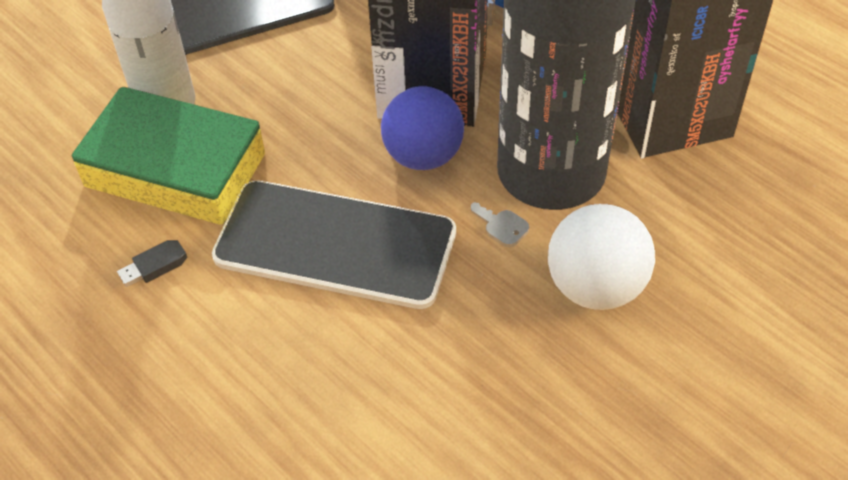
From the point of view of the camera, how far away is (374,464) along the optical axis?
646 mm

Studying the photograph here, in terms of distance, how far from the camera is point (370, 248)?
73.0cm

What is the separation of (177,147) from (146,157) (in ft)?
0.07

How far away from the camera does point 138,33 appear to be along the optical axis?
2.443 ft

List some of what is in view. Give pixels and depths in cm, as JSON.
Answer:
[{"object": "phone", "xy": [336, 244], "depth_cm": 73.2}]

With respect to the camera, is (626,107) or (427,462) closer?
(427,462)

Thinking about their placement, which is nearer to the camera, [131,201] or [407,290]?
[407,290]

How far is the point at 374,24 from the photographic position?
2.421ft

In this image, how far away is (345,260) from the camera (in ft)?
2.38

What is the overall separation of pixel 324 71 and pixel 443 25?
142mm

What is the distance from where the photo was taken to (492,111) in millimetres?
812

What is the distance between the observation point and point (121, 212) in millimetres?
764

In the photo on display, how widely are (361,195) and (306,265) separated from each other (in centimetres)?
7.3

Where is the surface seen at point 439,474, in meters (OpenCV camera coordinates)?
(0.009, 0.134, 0.642)

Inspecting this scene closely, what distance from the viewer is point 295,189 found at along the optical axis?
2.498 feet

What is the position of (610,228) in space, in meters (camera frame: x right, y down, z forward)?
(0.110, -0.007, 0.664)

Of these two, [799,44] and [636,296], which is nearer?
[636,296]

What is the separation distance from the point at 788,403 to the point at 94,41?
0.57 m
